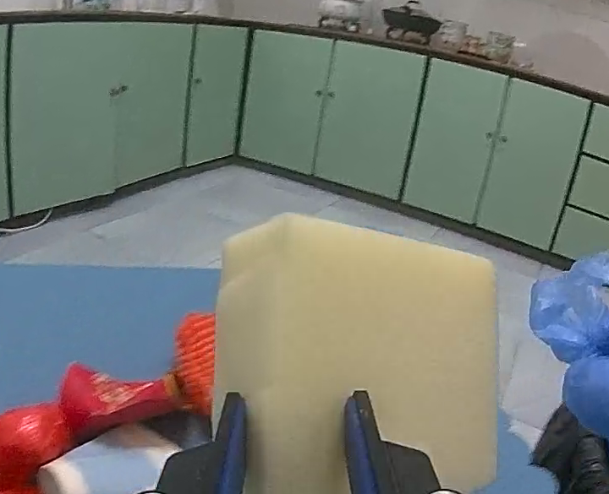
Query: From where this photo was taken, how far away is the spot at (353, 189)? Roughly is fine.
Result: I'd say 8 feet.
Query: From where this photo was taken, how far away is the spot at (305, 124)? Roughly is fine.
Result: I'd say 8 feet.
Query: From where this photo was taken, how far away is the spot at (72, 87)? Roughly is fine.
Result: I'd say 5 feet.
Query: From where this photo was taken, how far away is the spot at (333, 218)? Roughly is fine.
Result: I'd say 7 feet.
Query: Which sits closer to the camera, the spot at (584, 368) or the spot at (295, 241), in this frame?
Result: The closer one is the spot at (295, 241).
